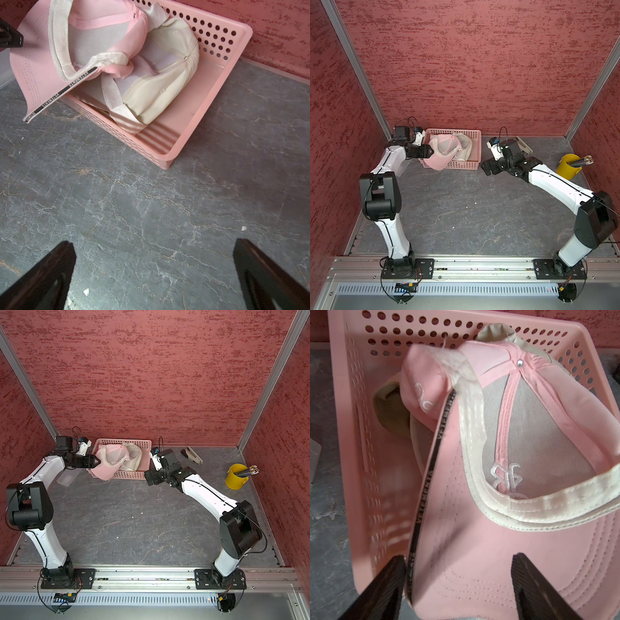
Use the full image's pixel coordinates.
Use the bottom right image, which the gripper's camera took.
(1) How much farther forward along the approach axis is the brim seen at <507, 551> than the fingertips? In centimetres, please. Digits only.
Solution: 3.0
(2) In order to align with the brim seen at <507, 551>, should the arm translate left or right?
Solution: right
